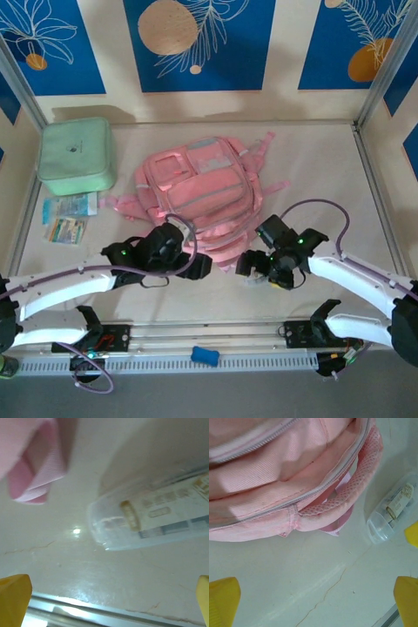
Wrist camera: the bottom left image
- Pixel (111,616) and pixel (48,453): which of them is farther from the lens?
- pixel (111,616)
- So how far away from us is pixel (74,438) in this picture?
- ~11.6 cm
- Pixel (41,501) is how far from the camera?
- ~15.3 cm
- Give me the range from the camera to pixel (186,448).
- ~9.3 cm
- what is distance of pixel (141,499) to the camera
- ~9.9 cm
- How far off is pixel (125,457) from whoever took this picture?
- ~10.8 cm
- Distance from pixel (74,438) to pixel (125,457)?
- ~3.8 cm
